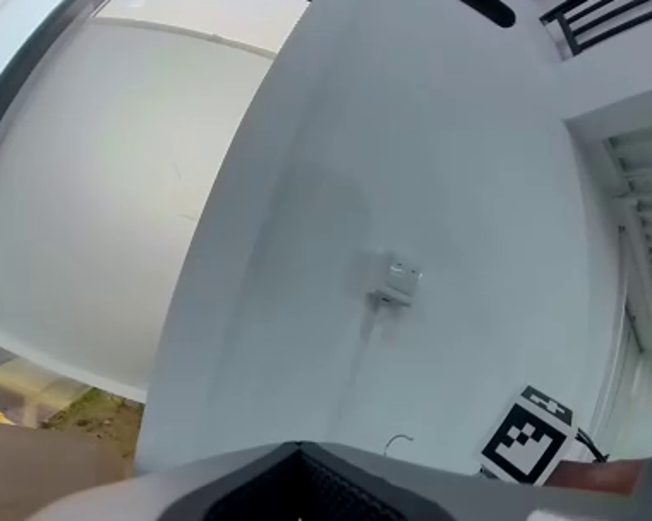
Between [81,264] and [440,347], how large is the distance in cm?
97.9

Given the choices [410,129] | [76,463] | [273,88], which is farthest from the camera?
[410,129]

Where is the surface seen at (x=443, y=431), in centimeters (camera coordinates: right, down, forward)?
(30.1, 40.2, 52.0)

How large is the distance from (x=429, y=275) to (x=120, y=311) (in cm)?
80.7

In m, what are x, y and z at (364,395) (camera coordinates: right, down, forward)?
(0.080, 0.259, 0.456)

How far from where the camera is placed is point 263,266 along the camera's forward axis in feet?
1.37

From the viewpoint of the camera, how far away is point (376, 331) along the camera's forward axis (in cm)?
48.2

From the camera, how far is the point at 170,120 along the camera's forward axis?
720 millimetres

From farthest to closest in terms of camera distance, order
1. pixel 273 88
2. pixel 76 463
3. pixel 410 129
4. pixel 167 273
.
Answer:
1. pixel 167 273
2. pixel 410 129
3. pixel 273 88
4. pixel 76 463

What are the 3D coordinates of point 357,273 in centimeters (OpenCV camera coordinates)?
(5.9, 2.3, 48.2)

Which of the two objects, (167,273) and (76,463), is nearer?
(76,463)

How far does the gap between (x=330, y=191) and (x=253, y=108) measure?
0.20 meters

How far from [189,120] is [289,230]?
2.023ft

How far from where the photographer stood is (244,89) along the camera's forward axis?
2.695ft

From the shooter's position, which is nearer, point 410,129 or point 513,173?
point 410,129

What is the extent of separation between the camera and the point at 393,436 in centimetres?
46.9

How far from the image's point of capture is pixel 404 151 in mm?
559

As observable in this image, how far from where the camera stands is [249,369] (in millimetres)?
386

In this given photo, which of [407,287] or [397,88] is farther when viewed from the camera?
[397,88]

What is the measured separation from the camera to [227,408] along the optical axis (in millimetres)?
360

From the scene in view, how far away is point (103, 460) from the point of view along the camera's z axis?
24.9cm

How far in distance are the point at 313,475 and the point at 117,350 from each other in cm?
79.0

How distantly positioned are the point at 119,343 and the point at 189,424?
45.1cm
